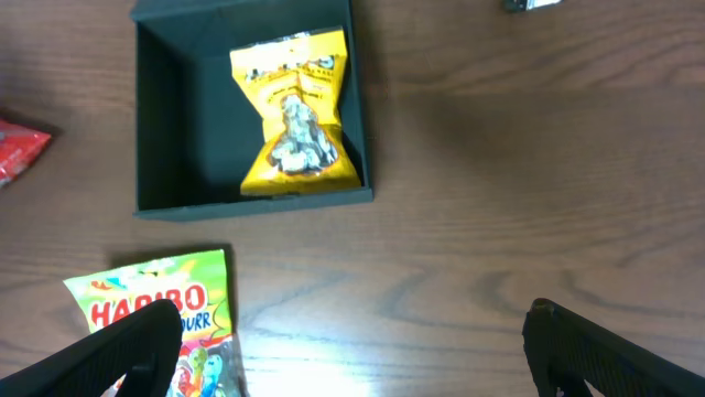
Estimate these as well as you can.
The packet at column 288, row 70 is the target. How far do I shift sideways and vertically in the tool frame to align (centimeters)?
left 5.9 centimetres, up 4.0 centimetres
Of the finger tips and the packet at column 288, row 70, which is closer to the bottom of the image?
the finger tips
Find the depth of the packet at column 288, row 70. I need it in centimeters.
33.4 centimetres
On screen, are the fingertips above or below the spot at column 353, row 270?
below
